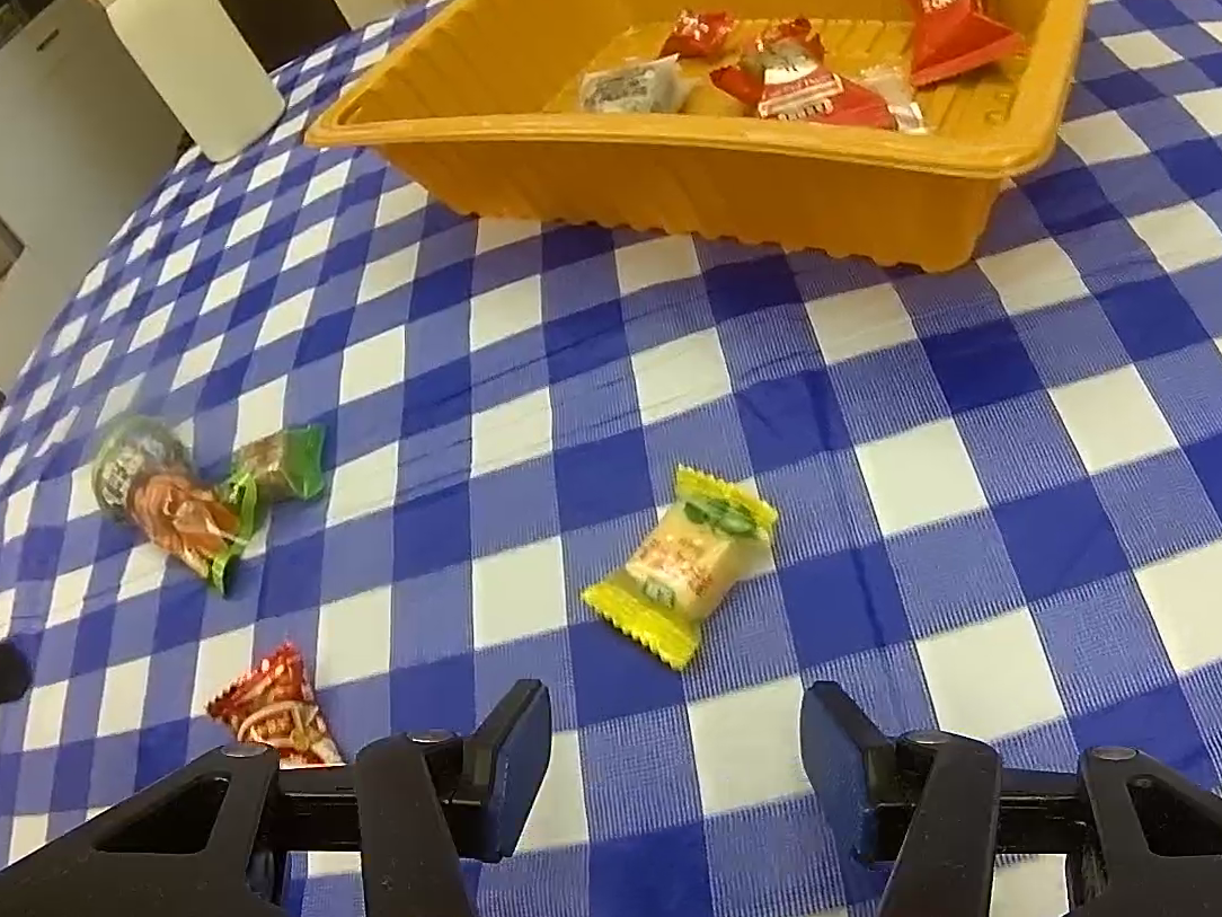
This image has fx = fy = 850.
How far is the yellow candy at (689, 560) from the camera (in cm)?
21.1
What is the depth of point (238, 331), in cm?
35.0
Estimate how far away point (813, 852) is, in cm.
16.6
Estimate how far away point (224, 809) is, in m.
0.07
